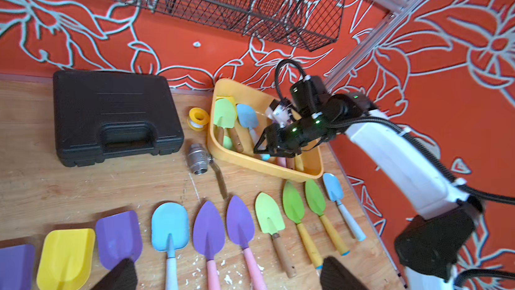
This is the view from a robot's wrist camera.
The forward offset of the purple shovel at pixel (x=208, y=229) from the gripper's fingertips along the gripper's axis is 0.267 m.
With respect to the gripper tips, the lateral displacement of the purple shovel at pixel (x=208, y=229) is 0.041 m to the left.
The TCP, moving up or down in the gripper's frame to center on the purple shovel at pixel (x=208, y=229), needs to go 0.260 m down.
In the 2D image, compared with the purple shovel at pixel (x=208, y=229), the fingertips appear lower.
